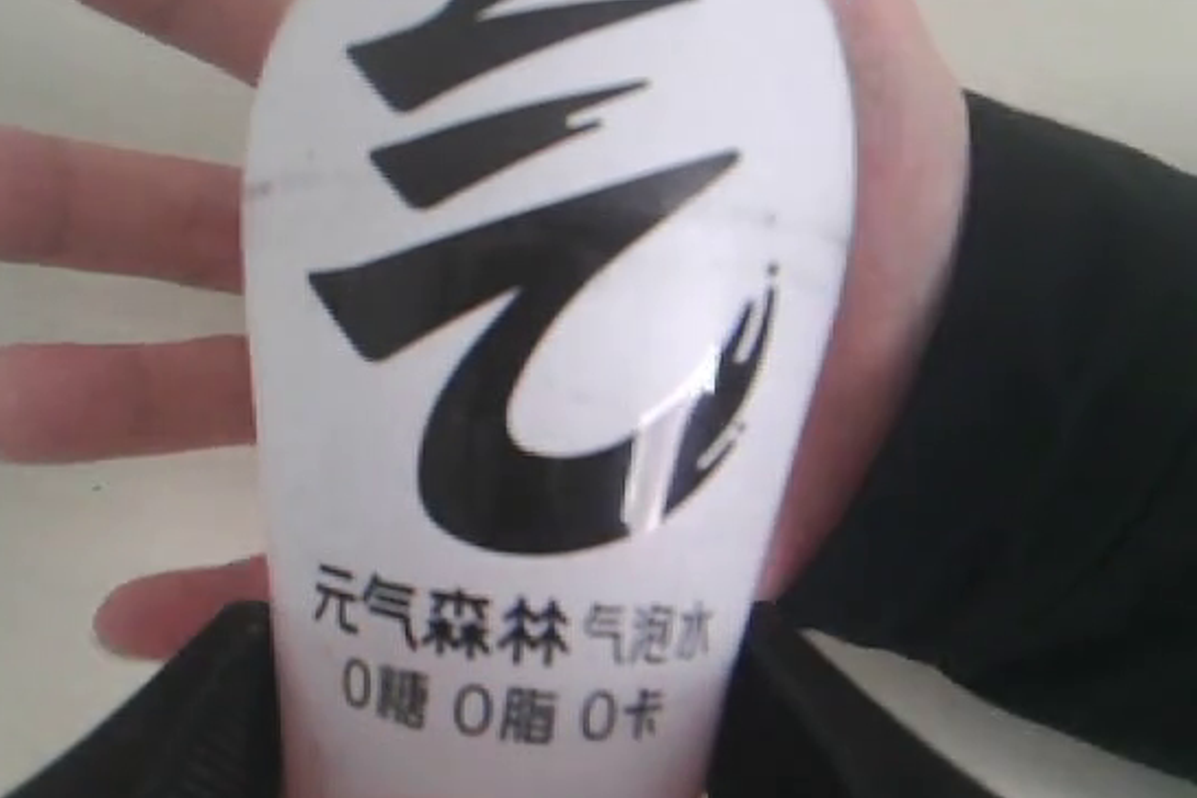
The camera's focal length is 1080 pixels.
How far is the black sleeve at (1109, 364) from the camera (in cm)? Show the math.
True size ≈ 9.6 cm
Edge pixels: (985, 698), (1181, 174)
Size in pixels = √((1181 - 985)² + (698 - 174)²) = 559 px
Distance = focal length × true size / size in pixels = 1080 × 9.6 / 559 = 18.5 cm
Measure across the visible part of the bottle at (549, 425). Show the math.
True size ≈ 4.8 cm
Edge pixels: (259, 425), (801, 425)
Size in pixels = 801 - 259 = 542 px
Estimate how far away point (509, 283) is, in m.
0.084
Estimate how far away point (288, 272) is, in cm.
8.8
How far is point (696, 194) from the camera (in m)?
0.085
